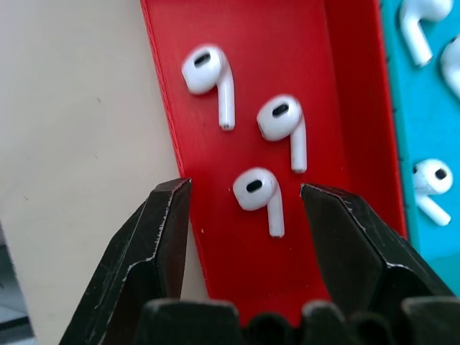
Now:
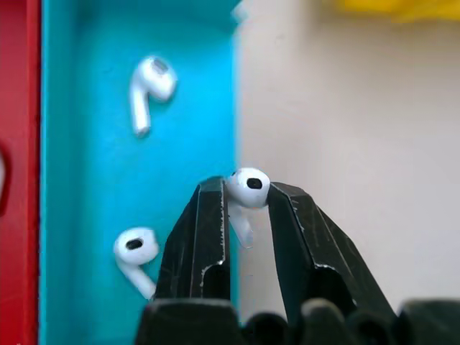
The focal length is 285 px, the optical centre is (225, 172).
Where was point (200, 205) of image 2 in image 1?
on the gripper
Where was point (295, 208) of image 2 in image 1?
on the gripper
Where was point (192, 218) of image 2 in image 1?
on the gripper
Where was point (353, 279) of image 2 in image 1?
on the gripper
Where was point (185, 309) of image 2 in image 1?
on the gripper
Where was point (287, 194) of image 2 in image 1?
on the gripper
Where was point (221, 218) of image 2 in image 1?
on the gripper
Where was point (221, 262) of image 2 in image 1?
on the gripper
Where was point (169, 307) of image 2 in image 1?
on the gripper
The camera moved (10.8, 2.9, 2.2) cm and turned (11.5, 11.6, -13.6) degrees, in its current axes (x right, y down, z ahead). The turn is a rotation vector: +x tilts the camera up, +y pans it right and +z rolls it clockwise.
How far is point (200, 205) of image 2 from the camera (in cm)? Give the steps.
Same point in image 1: it moves with the camera, so can't triangulate
Estimated depth ≈ 7.6 cm
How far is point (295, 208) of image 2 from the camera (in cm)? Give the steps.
Same point in image 1: it moves with the camera, so can't triangulate
Estimated depth ≈ 7.6 cm
